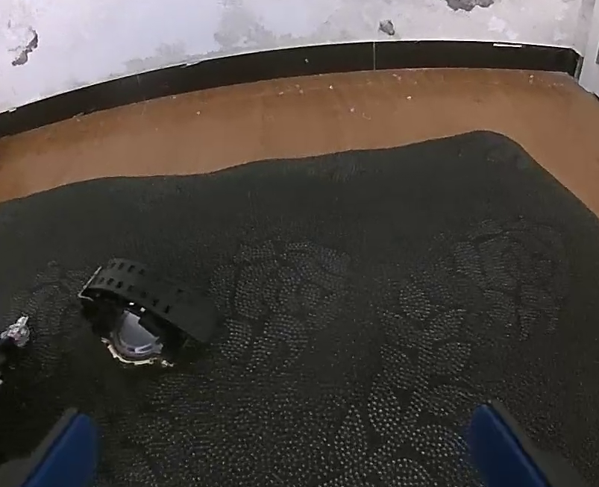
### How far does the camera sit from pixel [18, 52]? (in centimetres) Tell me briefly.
Seen from the camera, pixel [18, 52] lies at a depth of 126.5 cm.

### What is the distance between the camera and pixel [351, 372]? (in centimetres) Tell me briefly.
Along the camera's viewing axis, pixel [351, 372] is 24.2 cm out.

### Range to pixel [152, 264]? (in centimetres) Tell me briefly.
Seen from the camera, pixel [152, 264] lies at a depth of 31.0 cm.

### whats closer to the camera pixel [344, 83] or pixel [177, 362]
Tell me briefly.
Weighing pixel [344, 83] against pixel [177, 362] for camera distance, the nearer is pixel [177, 362].

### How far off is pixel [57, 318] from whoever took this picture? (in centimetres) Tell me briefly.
The estimated depth of pixel [57, 318] from the camera is 28.2 cm.

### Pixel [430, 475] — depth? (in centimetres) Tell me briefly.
Pixel [430, 475] sits 19.7 cm from the camera.

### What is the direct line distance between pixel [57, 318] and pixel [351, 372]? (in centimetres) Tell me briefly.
The segment joining pixel [57, 318] and pixel [351, 372] has a length of 20.1 cm.

